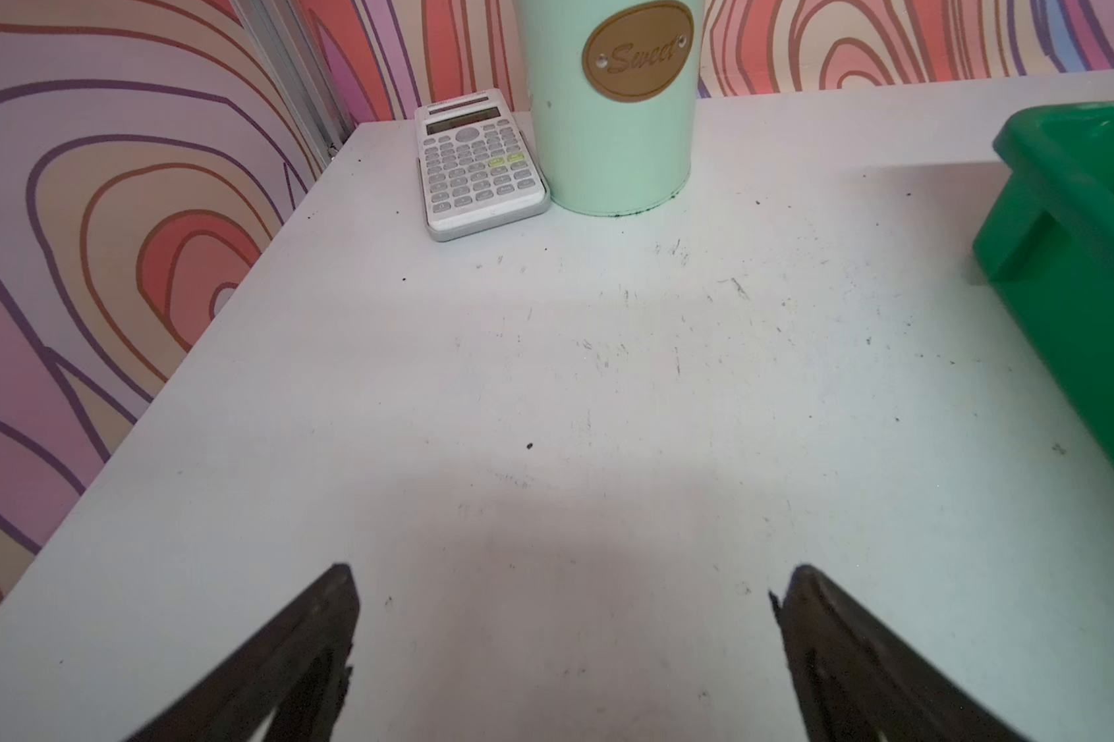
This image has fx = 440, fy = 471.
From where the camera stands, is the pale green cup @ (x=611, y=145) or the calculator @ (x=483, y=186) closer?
The closer one is the pale green cup.
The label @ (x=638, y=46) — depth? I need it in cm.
Close to 21.3 cm.
